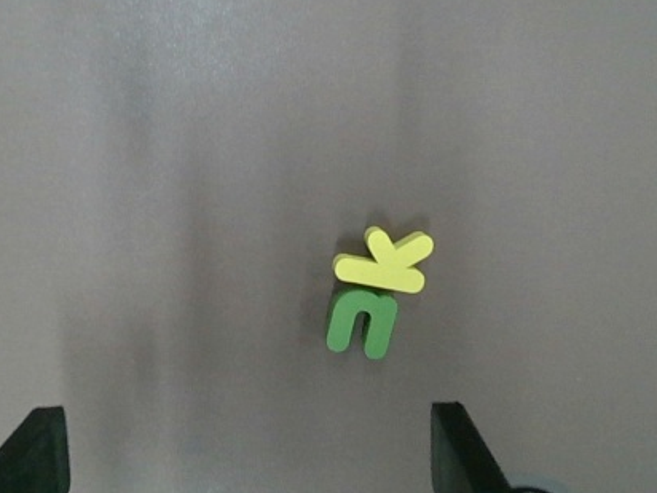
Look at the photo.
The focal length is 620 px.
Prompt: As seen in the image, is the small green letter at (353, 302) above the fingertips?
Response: yes

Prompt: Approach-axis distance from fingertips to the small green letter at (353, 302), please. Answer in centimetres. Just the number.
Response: 6.1

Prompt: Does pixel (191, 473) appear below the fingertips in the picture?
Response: yes

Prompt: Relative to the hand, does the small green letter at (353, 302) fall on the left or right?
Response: right

